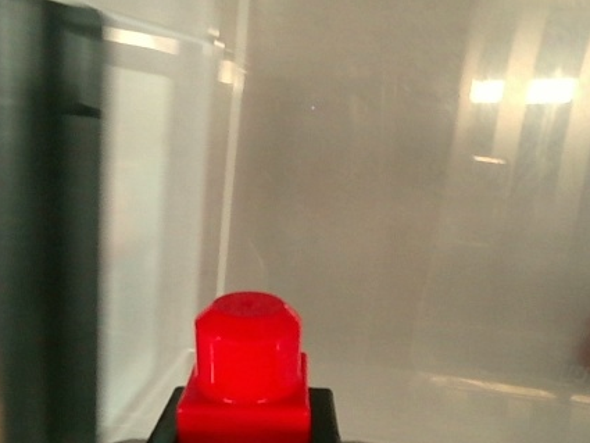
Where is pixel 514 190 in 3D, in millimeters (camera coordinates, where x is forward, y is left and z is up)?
(317, -128, 18)

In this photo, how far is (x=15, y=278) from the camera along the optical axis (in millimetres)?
157

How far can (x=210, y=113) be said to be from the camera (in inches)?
12.43

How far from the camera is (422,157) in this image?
0.315 m

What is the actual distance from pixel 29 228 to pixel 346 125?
200 mm

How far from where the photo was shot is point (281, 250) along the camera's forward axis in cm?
33.2

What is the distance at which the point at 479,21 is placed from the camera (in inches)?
11.73

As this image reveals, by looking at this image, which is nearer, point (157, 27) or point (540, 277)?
point (157, 27)

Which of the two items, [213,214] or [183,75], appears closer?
[183,75]

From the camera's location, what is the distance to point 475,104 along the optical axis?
1.009ft

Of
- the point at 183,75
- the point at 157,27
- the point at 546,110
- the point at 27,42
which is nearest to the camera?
the point at 27,42

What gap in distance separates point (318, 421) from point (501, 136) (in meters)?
0.229

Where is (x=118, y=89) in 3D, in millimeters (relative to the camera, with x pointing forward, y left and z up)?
(218, 72, 54)

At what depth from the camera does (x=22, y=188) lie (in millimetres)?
152

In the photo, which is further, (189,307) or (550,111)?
(189,307)

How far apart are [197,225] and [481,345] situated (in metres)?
0.193

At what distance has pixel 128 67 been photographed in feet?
0.725

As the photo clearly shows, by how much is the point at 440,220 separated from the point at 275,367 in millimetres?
216

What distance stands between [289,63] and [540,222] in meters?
0.174

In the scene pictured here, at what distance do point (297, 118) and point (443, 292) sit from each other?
5.44 inches

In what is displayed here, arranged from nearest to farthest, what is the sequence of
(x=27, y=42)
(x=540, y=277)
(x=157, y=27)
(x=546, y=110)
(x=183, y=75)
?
(x=27, y=42), (x=157, y=27), (x=183, y=75), (x=546, y=110), (x=540, y=277)

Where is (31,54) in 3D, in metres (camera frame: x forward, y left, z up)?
(0.145, 0.072, 0.045)

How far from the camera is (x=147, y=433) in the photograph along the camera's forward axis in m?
0.300
